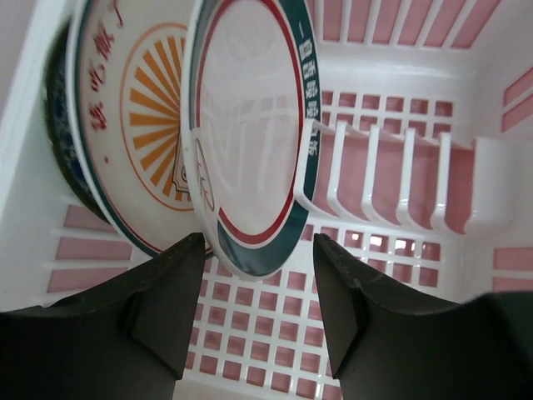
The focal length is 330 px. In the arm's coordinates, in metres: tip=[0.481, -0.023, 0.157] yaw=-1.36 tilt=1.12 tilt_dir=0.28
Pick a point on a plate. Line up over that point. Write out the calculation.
Plate: at (251, 91)
Spot straight below the gripper: (273, 251)
Error right in the picture ≈ -0.005 m
Error up in the picture ≈ 0.082 m
Picture right, in the arm's axes = (cos(yaw), sin(yaw)) = (cos(-1.36), sin(-1.36)) = (0.209, -0.978)
Picture up, in the arm's axes = (-sin(yaw), cos(yaw)) = (0.978, 0.209)
Move = error right × picture right + error up × picture up = -0.005 × (0.209, -0.978) + 0.082 × (0.978, 0.209) = (0.079, 0.022) m
New position = tip + move = (0.481, -0.023) + (0.079, 0.022) = (0.560, -0.001) m
Distance to move = √(0.079² + 0.022²) = 0.082 m
Lined up before moving (within 0.02 m)? 0.082 ≥ 0.02, so no
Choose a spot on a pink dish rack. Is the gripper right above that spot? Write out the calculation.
Pink dish rack: at (425, 183)
Spot straight below the gripper: (273, 251)
Error right in the picture ≈ 0.113 m
Error up in the picture ≈ 0.054 m
Picture right, in the arm's axes = (cos(yaw), sin(yaw)) = (cos(-1.36), sin(-1.36)) = (0.209, -0.978)
Picture up, in the arm's axes = (-sin(yaw), cos(yaw)) = (0.978, 0.209)
Move = error right × picture right + error up × picture up = 0.113 × (0.209, -0.978) + 0.054 × (0.978, 0.209) = (0.076, -0.099) m
New position = tip + move = (0.481, -0.023) + (0.076, -0.099) = (0.557, -0.122) m
Distance to move = √(0.076² + (-0.099)²) = 0.125 m
Lined up (within 0.02 m)? 0.125 ≥ 0.02, so no
